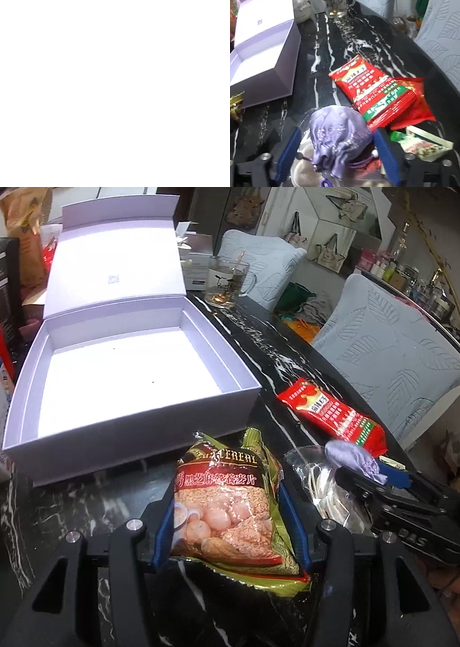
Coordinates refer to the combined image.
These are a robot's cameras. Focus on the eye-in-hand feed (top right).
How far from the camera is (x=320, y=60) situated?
0.840 ft

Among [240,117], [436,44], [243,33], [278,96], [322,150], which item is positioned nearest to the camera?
[322,150]

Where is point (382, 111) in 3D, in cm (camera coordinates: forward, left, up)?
(12.7, -3.5, -1.7)

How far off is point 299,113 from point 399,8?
209.7 cm

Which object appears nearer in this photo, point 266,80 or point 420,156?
point 420,156

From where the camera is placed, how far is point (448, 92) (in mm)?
161

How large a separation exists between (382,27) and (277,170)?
0.35 meters

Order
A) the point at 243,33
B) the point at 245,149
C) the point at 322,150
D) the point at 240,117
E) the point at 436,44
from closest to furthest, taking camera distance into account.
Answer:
the point at 322,150
the point at 240,117
the point at 245,149
the point at 243,33
the point at 436,44

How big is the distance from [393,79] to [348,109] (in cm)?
6.0

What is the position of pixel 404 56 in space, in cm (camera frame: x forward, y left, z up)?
(22.5, -10.7, 6.7)

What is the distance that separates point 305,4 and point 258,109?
38.3 centimetres

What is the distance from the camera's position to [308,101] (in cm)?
19.4

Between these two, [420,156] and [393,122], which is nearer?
[420,156]

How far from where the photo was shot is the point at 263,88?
0.19 meters

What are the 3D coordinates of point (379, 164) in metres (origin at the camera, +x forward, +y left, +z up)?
(0.107, -0.031, -0.063)

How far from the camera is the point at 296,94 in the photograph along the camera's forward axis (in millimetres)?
207

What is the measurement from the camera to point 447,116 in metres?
0.14

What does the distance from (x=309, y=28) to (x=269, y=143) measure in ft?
1.17

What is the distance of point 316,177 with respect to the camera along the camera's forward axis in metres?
0.11

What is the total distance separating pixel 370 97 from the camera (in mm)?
145

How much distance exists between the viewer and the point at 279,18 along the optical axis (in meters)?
0.31

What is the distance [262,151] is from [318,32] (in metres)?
0.32

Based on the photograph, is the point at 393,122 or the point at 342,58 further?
the point at 342,58
